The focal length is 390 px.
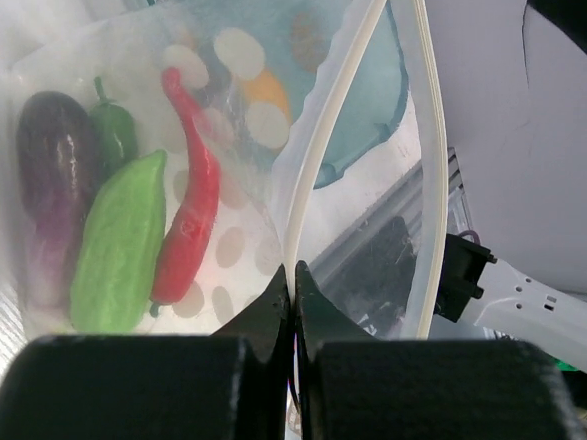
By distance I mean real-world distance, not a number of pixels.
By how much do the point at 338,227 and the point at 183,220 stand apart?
21.0cm

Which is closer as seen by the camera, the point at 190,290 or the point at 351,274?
the point at 190,290

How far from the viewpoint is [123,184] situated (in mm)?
308

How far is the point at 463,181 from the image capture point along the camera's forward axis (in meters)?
0.706

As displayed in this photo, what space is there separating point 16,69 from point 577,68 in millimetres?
614

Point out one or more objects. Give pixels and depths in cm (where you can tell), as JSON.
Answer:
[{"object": "purple eggplant", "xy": [48, 179], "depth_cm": 28.8}, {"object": "zipper", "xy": [323, 149]}, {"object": "green cucumber", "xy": [123, 244], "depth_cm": 30.2}, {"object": "red chili", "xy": [193, 209], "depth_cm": 34.9}]

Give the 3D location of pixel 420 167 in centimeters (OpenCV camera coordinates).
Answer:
(19.9, -8.3, 61.9)

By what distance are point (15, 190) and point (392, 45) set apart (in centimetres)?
41.6

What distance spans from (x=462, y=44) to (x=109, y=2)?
0.488 meters

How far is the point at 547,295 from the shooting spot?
369 mm

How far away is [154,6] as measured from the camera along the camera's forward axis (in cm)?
32.1

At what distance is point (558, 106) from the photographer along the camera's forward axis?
54.6 cm

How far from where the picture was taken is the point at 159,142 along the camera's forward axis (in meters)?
0.343

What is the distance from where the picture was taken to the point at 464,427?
3.1 cm

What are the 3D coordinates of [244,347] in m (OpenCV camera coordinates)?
(-0.005, 0.013, 0.040)

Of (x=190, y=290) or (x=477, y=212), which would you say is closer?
(x=190, y=290)

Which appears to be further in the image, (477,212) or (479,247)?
(477,212)

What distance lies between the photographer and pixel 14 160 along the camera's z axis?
266 mm
